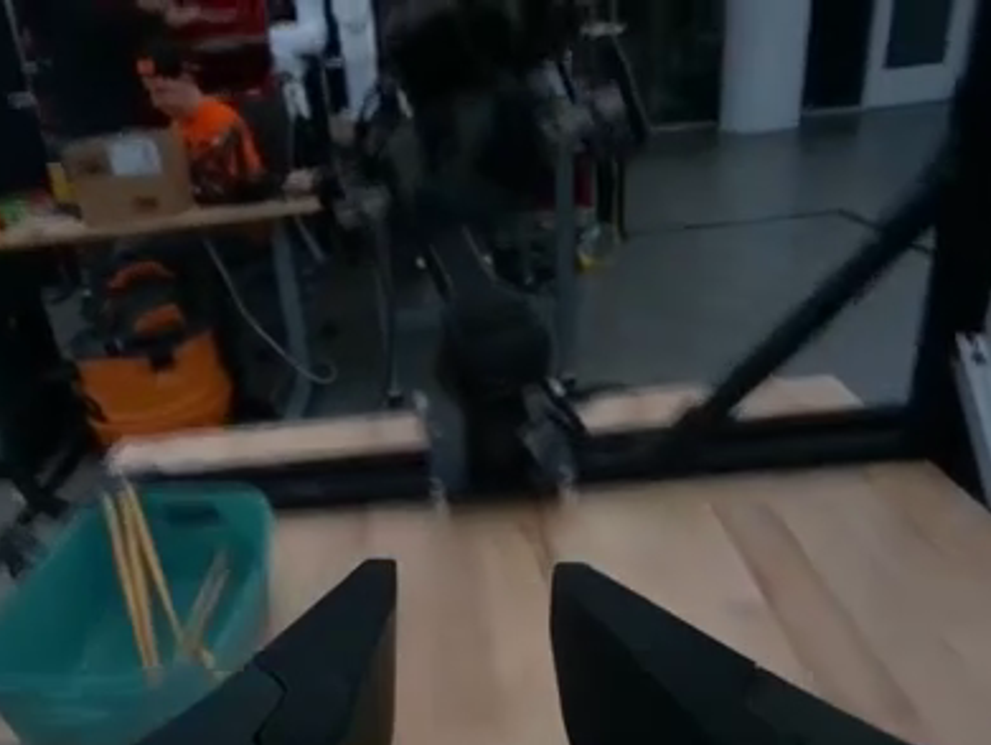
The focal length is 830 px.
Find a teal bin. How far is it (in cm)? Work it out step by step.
Location: (54, 664)
Edges: (6, 719), (264, 500)
Size in the image = sqrt((264 - 6)^2 + (719 - 500)^2) = 338 px
Physical size ≈ 21.6 cm
Distance from the camera = focal length * physical size / size in the image = 830 * 21.6 / 338 = 53.0 cm
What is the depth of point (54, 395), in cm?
283.3
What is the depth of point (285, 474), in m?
0.763
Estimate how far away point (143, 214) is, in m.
2.563
